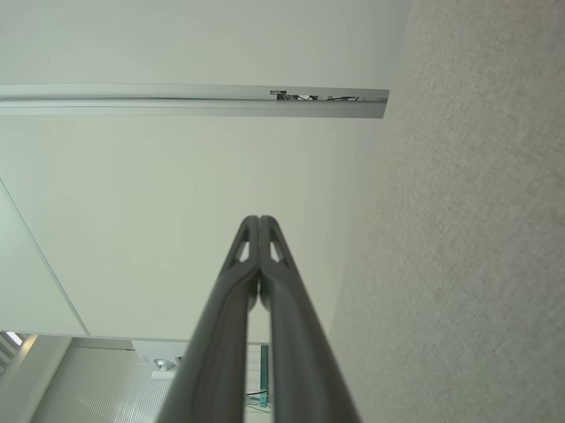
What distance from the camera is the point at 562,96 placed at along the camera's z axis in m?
0.133

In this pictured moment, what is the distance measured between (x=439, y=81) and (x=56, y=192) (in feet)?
2.946

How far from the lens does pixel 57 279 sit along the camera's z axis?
94.2 cm

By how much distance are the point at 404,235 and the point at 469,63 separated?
0.486 feet

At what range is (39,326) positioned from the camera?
108.8 cm

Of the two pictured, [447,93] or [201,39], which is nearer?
[447,93]

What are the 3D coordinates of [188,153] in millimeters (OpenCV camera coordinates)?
(-230, -143, 688)

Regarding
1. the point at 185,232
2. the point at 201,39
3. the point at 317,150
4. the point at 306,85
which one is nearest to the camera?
the point at 201,39

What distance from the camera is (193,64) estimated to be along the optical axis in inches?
22.47

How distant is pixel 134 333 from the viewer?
1.171 meters

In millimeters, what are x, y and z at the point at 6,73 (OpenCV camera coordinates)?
(-595, -299, 554)

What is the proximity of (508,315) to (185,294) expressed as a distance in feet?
3.286

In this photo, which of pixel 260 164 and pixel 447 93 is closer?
pixel 447 93

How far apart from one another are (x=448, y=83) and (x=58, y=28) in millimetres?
685

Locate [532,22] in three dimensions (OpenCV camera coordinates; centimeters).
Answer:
(12.8, -9.6, 14.6)

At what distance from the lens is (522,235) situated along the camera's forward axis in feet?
0.507

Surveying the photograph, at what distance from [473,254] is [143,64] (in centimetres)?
64.3

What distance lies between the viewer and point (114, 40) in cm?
53.3

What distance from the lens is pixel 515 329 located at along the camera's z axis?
0.158 m

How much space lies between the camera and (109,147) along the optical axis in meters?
0.668

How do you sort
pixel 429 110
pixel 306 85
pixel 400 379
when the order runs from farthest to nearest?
1. pixel 306 85
2. pixel 400 379
3. pixel 429 110

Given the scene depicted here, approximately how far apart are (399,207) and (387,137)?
98 mm

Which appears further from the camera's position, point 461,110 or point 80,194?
point 80,194
